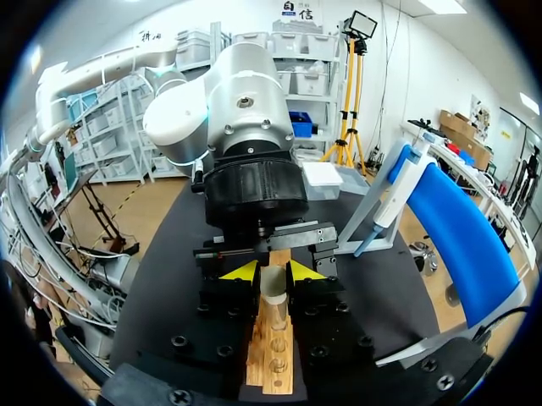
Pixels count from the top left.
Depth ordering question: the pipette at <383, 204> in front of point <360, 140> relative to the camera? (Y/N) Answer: Y
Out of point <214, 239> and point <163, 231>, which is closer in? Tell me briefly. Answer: Point <214, 239> is nearer.
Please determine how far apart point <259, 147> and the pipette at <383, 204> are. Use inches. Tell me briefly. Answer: I get 7.1 in.
